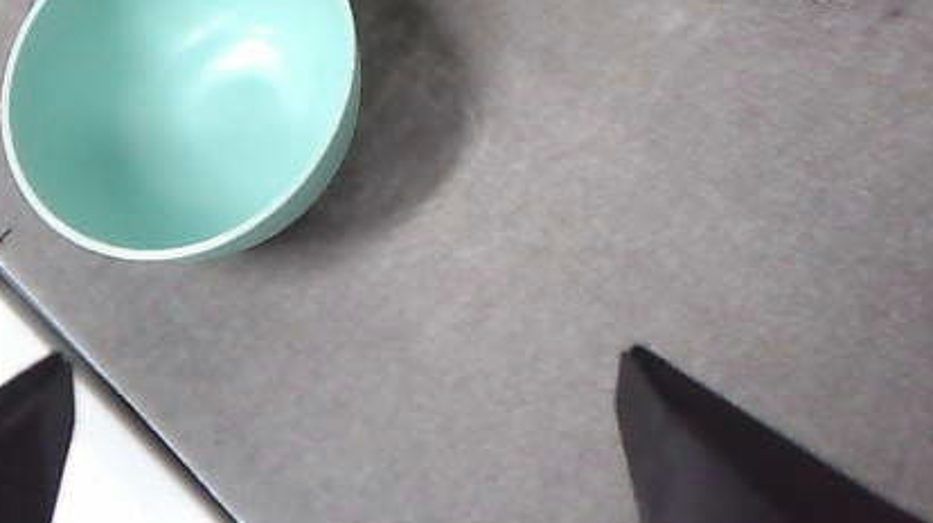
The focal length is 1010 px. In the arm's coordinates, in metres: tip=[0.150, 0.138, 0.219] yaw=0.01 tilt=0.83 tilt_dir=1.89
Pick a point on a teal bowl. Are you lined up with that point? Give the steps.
Teal bowl: pixel (179, 95)
Spot straight below the gripper: (554, 500)
Error right in the picture ≈ -0.125 m
Error up in the picture ≈ 0.141 m
Picture right, in the arm's axes = (cos(yaw), sin(yaw)) = (cos(0.01), sin(0.01)) = (1.000, 0.010)
Picture up, in the arm's axes = (-sin(yaw), cos(yaw)) = (-0.010, 1.000)
Move = error right * picture right + error up * picture up = -0.125 * (1.000, 0.010) + 0.141 * (-0.010, 1.000) = (-0.126, 0.140) m
Goal = tip + move = (0.150, 0.138) + (-0.126, 0.140) = (0.024, 0.278) m
Length of the move = sqrt((-0.126)^2 + 0.140^2) = 0.188 m
Lined up (within 0.02 m)? 0.188 >= 0.02, so no
